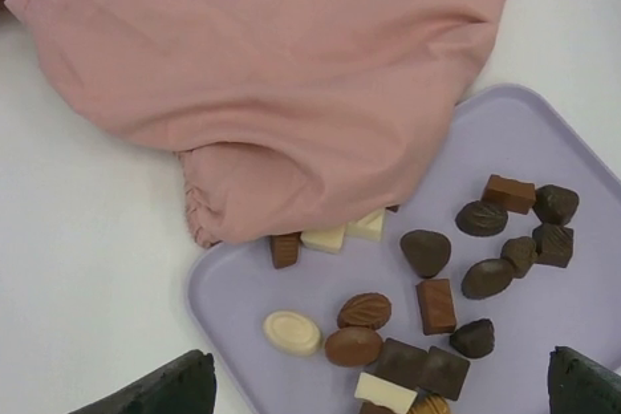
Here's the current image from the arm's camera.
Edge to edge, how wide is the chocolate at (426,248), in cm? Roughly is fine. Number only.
3
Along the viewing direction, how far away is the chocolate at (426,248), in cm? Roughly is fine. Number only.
38
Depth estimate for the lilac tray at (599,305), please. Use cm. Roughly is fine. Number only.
40
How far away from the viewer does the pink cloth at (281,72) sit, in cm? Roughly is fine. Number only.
38
